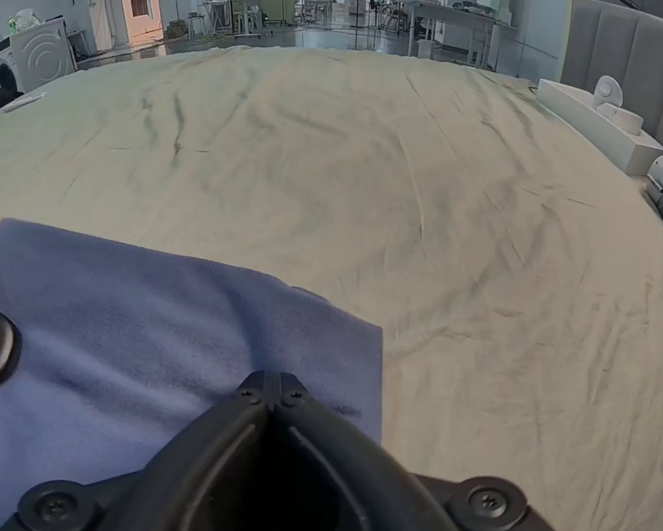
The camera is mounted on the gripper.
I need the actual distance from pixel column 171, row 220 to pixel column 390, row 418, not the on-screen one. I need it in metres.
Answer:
0.192 m
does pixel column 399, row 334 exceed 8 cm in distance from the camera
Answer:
yes
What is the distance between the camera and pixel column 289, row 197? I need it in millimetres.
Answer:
238 mm
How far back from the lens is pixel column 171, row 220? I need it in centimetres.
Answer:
20.7 cm
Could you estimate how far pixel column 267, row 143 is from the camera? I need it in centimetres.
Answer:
29.9 cm
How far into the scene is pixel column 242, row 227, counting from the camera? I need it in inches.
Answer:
8.2 in
